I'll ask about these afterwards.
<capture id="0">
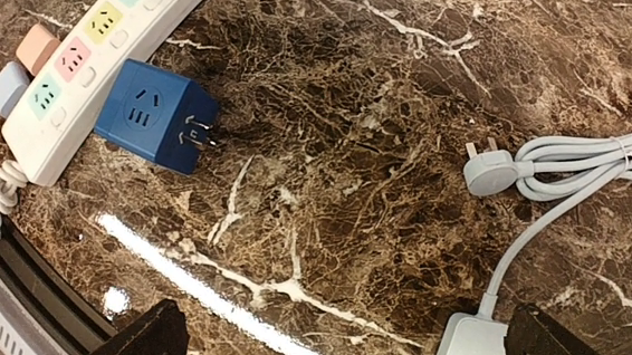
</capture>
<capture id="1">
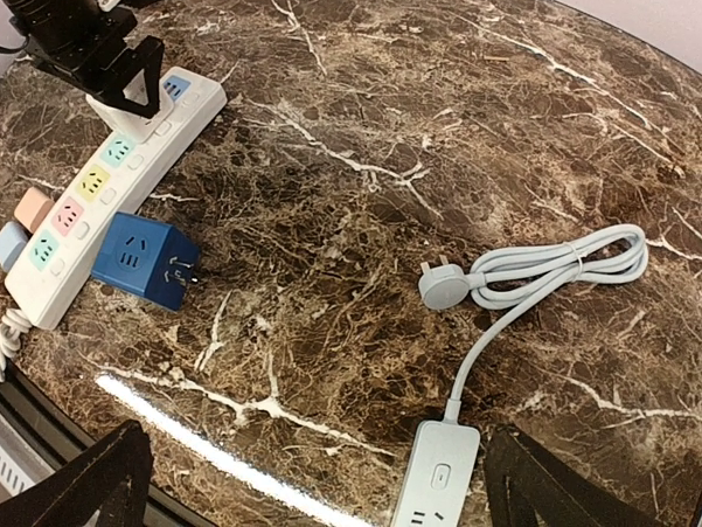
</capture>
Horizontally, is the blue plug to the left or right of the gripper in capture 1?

Left

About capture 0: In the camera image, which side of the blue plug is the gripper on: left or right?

Right

